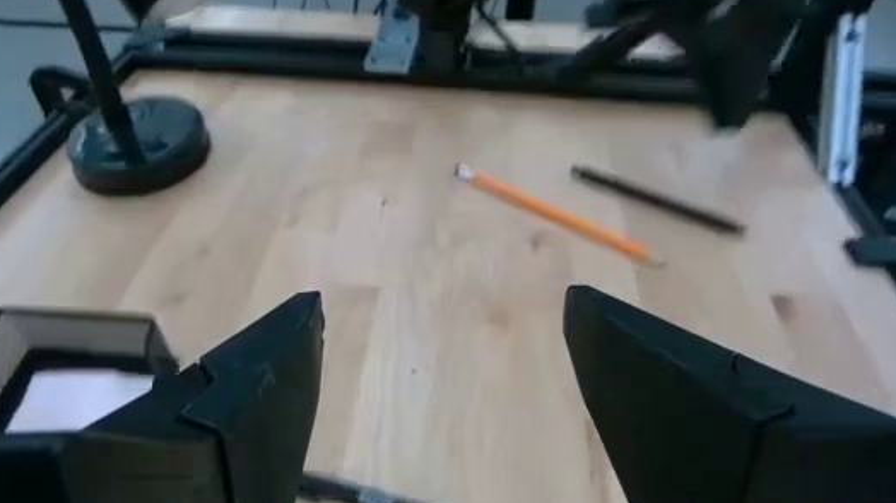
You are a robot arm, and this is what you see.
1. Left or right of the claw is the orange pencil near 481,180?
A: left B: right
B
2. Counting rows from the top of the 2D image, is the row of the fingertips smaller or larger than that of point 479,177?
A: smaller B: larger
B
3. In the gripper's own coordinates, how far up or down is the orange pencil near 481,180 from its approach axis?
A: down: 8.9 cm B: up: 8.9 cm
A
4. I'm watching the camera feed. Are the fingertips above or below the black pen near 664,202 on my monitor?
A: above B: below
B
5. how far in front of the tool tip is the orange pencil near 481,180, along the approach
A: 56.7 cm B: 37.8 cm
B
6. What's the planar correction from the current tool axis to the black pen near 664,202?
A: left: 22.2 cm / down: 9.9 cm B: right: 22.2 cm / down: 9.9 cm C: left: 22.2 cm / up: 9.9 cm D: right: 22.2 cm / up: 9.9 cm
B
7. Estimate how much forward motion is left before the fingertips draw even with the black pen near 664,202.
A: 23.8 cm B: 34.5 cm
B
